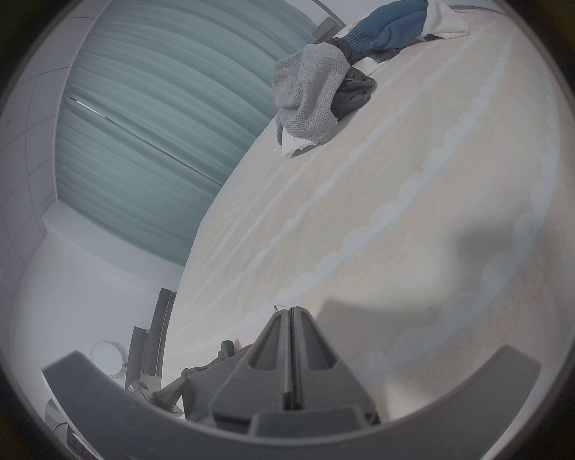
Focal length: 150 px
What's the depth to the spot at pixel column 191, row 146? roughly 1163 millimeters
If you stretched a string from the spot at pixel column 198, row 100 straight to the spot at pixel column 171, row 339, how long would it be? roughly 1614 millimeters
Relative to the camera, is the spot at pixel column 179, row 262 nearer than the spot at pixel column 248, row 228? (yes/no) no
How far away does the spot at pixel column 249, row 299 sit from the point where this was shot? roughly 183 millimeters
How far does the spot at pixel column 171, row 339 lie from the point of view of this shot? roughly 506 millimeters
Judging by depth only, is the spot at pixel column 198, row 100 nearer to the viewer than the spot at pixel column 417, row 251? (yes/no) no
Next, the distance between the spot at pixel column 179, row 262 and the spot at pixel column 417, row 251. roughly 2777 millimeters
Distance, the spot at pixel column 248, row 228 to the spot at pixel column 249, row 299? roughly 138 millimeters
